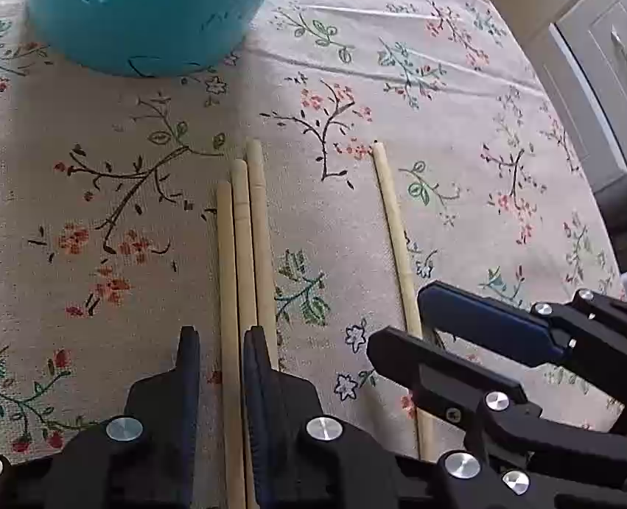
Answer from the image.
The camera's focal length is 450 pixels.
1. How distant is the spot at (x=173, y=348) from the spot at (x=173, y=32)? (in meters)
0.104 m.
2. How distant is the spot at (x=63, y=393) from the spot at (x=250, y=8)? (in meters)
0.146 m.
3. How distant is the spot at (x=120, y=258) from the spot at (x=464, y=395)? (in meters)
0.111 m.
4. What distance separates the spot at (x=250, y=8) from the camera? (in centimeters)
14.9 cm.
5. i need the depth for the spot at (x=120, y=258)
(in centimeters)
13.0 cm.
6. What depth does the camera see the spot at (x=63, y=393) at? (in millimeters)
108 mm.
